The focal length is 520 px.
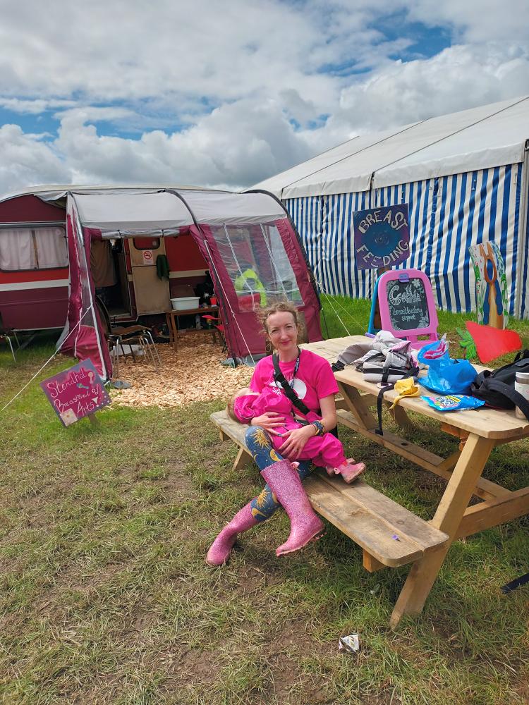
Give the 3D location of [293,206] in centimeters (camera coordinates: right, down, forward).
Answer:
(75, -383, 1363)

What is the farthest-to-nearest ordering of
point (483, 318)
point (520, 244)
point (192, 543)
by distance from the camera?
1. point (520, 244)
2. point (483, 318)
3. point (192, 543)

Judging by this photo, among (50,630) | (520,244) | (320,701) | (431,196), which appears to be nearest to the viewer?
(320,701)

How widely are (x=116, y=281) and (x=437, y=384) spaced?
29.4ft

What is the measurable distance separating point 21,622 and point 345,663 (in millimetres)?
1541

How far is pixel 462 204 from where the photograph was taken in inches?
347

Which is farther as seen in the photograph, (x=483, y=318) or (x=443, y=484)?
(x=483, y=318)

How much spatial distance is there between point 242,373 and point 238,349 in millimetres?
553

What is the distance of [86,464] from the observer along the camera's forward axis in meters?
4.12

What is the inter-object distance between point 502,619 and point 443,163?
835 cm

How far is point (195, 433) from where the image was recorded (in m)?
4.69

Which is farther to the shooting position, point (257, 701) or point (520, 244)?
point (520, 244)

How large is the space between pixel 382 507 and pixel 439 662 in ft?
2.10

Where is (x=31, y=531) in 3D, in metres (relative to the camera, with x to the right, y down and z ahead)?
(-1.46, 1.12, 3.23)

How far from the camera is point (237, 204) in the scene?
25.3 ft

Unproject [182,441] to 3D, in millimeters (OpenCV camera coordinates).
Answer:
(-718, 779, 4523)

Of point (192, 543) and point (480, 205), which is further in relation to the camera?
point (480, 205)

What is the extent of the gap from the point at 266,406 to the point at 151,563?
106 cm

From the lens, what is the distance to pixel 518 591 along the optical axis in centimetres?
246

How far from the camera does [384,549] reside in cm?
208

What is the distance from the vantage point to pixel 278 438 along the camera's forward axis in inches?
107

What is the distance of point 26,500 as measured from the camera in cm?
364

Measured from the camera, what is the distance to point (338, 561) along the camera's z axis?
2754mm
